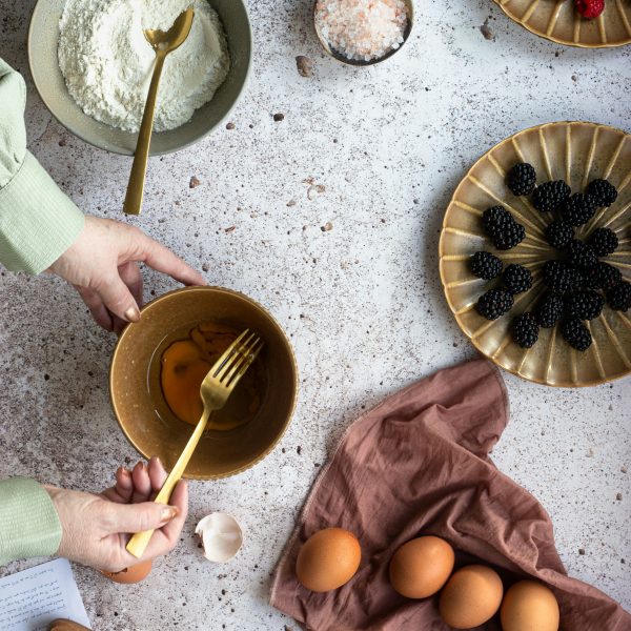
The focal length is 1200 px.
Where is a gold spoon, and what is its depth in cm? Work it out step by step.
Pixel: (146, 125)
Opposite edges: (127, 214), (182, 12)
Size in pixels = √((182 − 127)² + (214 − 12)²) = 209 px
Real size ≈ 16.3 cm
Depth = focal length × real size / size in pixels = 1200 × 16.3 / 209 = 93.6 cm
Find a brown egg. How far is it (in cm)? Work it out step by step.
Pixel: (421, 567)
Opposite edges: (395, 589), (448, 544)
Size in pixels = √((448 − 395)² + (589 − 544)²) = 70 px
Real size ≈ 5.7 cm
Depth = focal length × real size / size in pixels = 1200 × 5.7 / 70 = 97.7 cm
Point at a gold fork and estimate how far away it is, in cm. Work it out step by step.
Pixel: (211, 403)
Opposite edges: (134, 554), (249, 333)
Size in pixels = √((249 − 134)² + (554 − 333)²) = 249 px
Real size ≈ 20.3 cm
Depth = focal length × real size / size in pixels = 1200 × 20.3 / 249 = 97.8 cm
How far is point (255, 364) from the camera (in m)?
1.005
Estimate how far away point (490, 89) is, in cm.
103.6
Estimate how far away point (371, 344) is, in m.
1.040
